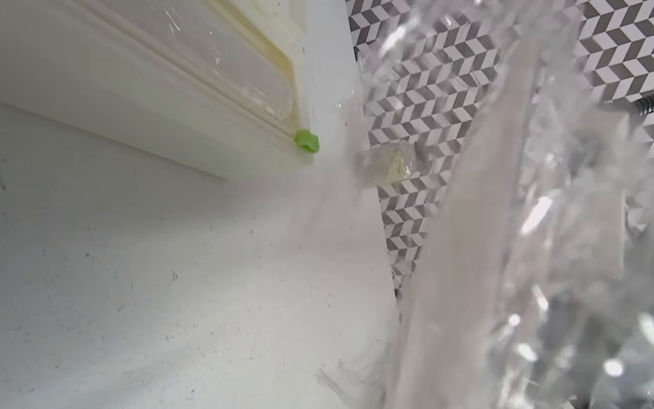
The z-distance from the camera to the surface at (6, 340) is 0.179 m.
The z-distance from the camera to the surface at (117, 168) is 0.252 m.
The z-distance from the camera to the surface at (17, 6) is 0.131 m.
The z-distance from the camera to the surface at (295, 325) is 0.399 m.
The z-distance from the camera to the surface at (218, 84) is 0.207 m.
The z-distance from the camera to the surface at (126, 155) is 0.261 m.
